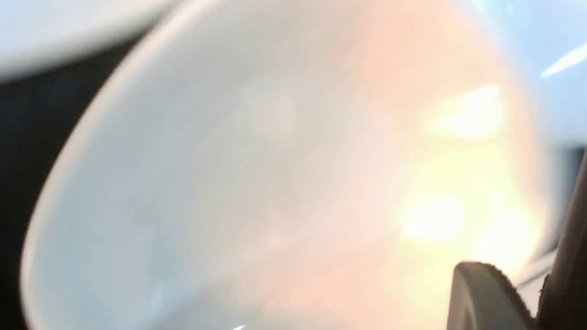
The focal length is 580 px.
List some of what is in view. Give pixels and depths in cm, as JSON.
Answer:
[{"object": "dish", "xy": [275, 173], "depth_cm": 16.4}]

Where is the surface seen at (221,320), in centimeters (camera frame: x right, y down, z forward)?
(-2.1, 4.6, 17.5)

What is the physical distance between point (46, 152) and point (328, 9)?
7.9 cm

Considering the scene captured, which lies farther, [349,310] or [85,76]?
[349,310]

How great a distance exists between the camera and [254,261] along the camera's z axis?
0.172 m

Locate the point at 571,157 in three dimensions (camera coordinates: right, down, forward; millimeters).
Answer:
(87, -2, 182)

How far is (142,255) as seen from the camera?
0.160 meters

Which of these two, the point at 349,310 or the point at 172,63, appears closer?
the point at 172,63

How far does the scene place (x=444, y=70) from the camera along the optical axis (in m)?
0.163

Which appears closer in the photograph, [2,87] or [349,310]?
[2,87]

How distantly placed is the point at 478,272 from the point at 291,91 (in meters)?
0.071

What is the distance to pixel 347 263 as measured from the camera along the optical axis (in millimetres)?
181

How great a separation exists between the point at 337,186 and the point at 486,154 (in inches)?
1.81

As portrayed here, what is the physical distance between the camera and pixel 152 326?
16.7cm

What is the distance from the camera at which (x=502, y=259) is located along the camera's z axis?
0.186 m

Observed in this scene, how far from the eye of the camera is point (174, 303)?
0.551ft

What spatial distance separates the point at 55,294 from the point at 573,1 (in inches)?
6.46

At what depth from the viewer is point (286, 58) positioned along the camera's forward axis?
15.2 centimetres
